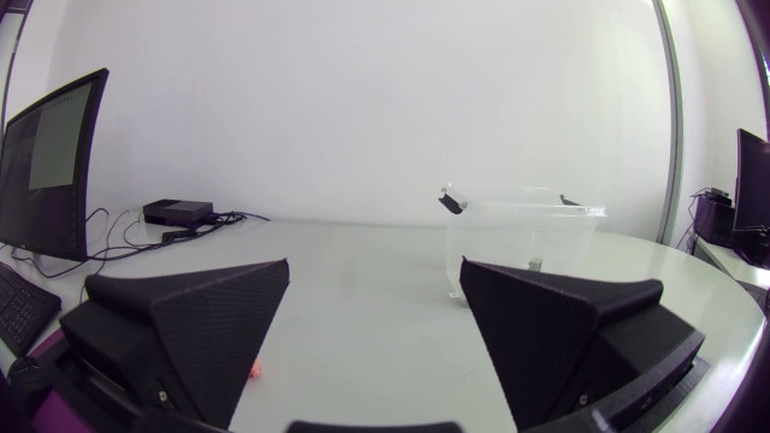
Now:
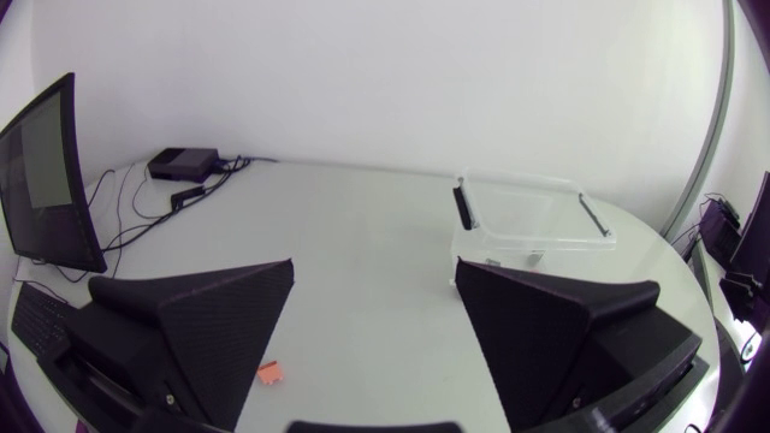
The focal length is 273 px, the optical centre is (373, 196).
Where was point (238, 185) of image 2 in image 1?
[231, 234]
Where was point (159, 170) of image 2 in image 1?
[153, 213]
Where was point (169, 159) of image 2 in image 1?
[165, 205]
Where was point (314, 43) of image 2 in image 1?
[308, 106]
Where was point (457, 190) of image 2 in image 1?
[443, 197]
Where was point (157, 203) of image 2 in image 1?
[147, 237]
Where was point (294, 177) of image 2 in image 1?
[285, 230]
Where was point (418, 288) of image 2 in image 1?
[415, 302]
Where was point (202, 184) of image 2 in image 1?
[195, 229]
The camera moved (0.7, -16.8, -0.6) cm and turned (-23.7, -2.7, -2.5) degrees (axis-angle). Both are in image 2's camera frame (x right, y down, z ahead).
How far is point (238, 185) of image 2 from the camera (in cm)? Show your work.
Match in image 1: (231, 234)
Lens distortion: too large to triangulate
Depth by eye ~ 68.0 cm
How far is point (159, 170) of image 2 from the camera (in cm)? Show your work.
Match in image 1: (153, 213)
Lens distortion: too large to triangulate
Depth by eye ~ 66.4 cm
